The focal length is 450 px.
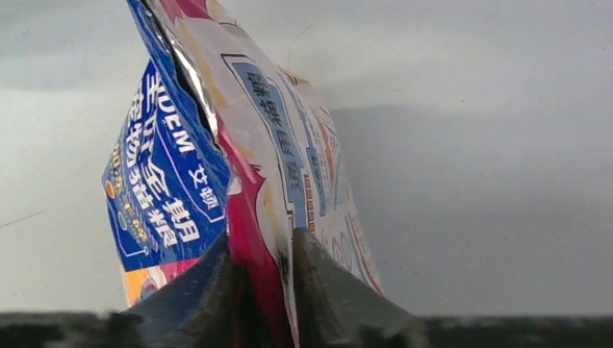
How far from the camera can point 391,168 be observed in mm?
448

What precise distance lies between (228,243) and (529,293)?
0.418m

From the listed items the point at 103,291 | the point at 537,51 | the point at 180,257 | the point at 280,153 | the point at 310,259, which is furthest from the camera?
the point at 537,51

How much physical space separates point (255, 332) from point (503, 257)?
39.6 cm

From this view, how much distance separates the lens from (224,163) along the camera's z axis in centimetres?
12.6

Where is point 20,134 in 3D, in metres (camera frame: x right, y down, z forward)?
(-0.267, -0.037, 0.396)

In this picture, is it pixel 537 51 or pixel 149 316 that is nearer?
pixel 149 316

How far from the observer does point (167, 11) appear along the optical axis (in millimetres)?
132

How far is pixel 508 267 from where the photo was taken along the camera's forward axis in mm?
452

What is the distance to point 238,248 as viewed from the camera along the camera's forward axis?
119 millimetres

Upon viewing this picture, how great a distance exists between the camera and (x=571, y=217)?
0.471m

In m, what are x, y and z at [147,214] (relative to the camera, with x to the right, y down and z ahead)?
(-0.077, 0.019, 0.211)

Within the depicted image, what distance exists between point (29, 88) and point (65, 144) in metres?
0.065

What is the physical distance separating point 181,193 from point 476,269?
0.354 m

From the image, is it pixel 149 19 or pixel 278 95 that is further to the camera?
pixel 278 95

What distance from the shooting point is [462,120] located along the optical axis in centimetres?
46.7

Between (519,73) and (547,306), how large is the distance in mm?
236

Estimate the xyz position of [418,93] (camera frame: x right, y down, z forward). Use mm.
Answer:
(112, -81, 464)

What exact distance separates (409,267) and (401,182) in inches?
3.20

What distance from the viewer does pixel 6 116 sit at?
1.300ft

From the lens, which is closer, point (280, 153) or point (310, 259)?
point (310, 259)

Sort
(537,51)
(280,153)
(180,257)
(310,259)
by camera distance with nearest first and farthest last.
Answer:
(310,259)
(280,153)
(180,257)
(537,51)

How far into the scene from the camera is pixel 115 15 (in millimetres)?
426
